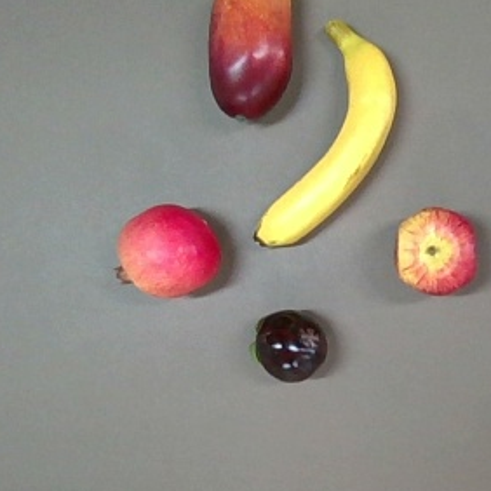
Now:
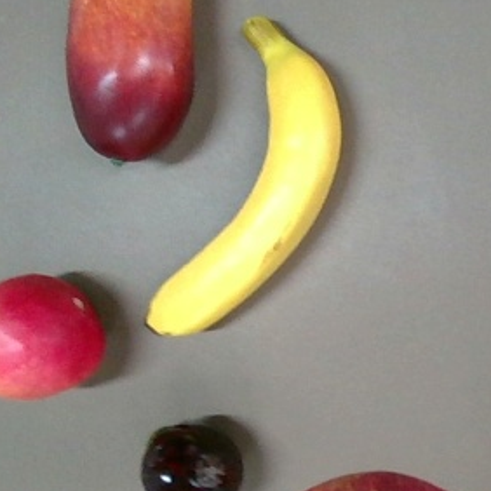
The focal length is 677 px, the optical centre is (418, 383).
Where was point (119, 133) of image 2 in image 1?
[243, 98]
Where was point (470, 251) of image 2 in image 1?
[486, 177]
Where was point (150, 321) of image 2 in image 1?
[260, 233]
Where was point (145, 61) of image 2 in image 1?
[267, 47]
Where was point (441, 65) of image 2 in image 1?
[461, 51]
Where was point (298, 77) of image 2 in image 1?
[368, 57]
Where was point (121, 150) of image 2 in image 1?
[242, 111]
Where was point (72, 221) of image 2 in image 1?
[191, 171]
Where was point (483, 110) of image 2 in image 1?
[490, 80]
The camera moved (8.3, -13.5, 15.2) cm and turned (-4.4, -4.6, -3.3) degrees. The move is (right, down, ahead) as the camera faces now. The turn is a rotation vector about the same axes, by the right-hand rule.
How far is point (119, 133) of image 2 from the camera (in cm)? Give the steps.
Same point in image 1: (243, 98)
Lens distortion: small
Without the rotation = (243, 98) rotated by (4.4, 4.6, 3.3) degrees = (313, 32)
Disparity in x = 313 − 119 = 194 px
Pixels from centre = 313 − 418 = -105 px
Depth = (focal length × move right − pixels from centre × move ahead) / disparity = (677 × 8.3 − (-105) × 15.2) / 194 = (5619.1 − (-1596)) / 194 = 7215.1 / 194 = 37.2 cm
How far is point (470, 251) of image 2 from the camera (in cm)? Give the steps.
Same point in image 1: (486, 177)
Lens distortion: small
Without the rotation = (486, 177) rotated by (4.4, 4.6, 3.3) degrees = (558, 122)
Disparity in y = 122 − 251 = -129 px
Pixels from centre = 122 − 383 = -261 px
Depth = (focal length × move down − pixels from centre × move ahead) / disparity = (677 × (-13.5) − (-261) × 15.2) / (-129) = (-9139.5 − (-3967.2)) / (-129) = -5172.3 / (-129) = 40.1 cm
